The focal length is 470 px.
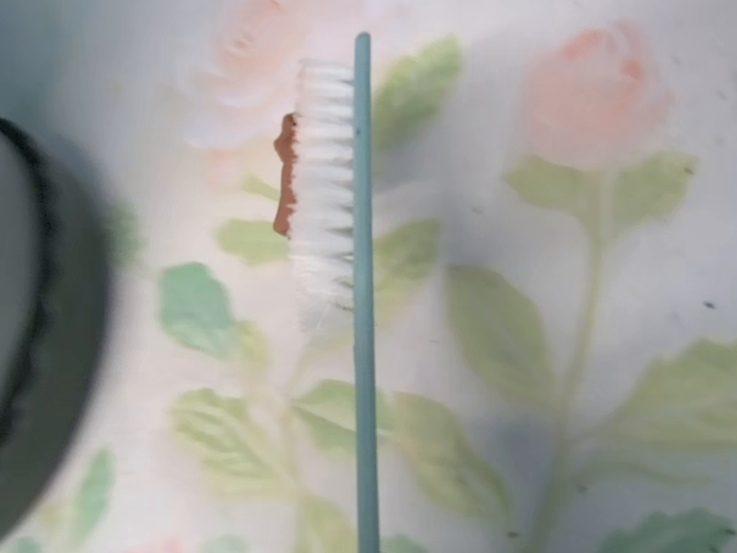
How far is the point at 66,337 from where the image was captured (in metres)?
0.190

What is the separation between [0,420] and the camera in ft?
0.550

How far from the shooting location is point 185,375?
0.181 metres

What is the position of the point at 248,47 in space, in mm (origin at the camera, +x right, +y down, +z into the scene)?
(-56, -98, 223)

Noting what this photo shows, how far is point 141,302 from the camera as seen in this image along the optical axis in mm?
200

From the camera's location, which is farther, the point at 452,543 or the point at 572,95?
the point at 572,95

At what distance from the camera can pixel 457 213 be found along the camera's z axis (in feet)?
0.531

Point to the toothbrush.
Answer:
[362,353]

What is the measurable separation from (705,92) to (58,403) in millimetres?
250

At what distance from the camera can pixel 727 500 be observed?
0.115 metres

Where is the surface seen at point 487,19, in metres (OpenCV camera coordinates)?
(0.044, -0.087, 0.181)

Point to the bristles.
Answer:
(328, 172)

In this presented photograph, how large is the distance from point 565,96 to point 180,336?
163 millimetres

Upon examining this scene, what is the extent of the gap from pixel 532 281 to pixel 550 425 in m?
0.040

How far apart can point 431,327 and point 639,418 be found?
62mm

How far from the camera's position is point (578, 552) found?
0.398 ft

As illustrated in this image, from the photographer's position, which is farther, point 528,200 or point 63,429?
point 63,429

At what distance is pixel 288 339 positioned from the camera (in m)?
0.170

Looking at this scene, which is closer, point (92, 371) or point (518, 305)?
point (518, 305)
